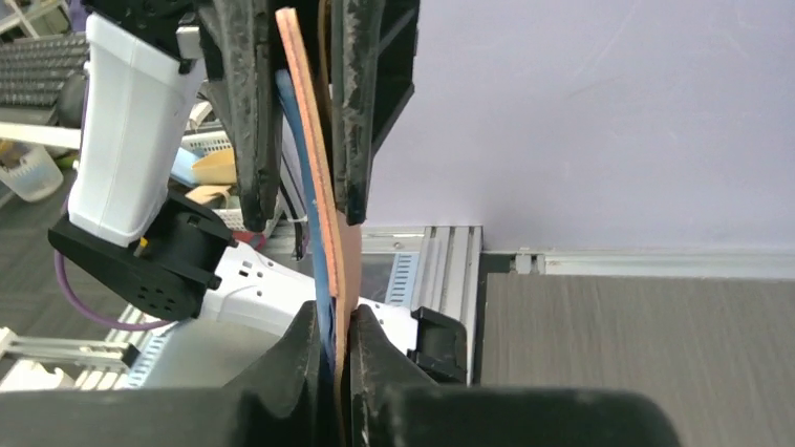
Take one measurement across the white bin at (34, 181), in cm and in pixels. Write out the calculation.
Real span ≈ 26.8 cm
Opposite edges: (20, 160), (39, 198)
Span in the image = sqrt((39 - 20)^2 + (198 - 160)^2) = 42 px
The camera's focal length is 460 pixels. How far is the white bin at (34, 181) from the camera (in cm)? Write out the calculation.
Distance from the camera = focal length * real span / span in the image = 460 * 26.8 / 42 = 293.5 cm
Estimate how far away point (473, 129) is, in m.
0.603
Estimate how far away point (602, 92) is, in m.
0.526
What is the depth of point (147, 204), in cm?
32.8
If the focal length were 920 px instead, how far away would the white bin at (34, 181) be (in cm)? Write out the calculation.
Distance from the camera = focal length * real span / span in the image = 920 * 26.8 / 42 = 587.0 cm
